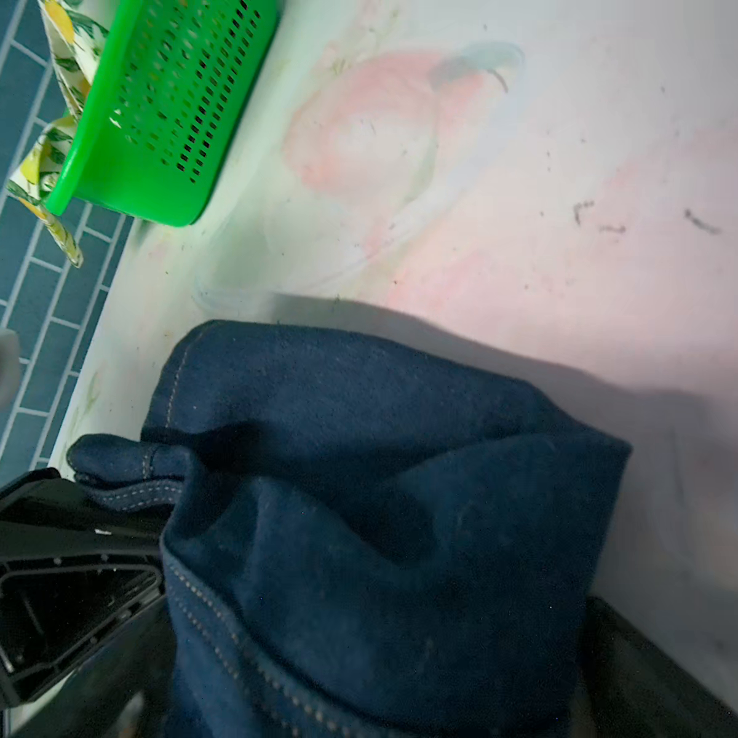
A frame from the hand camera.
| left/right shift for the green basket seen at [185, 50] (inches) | 5 to the left |
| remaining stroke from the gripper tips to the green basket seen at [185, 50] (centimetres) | 31 |
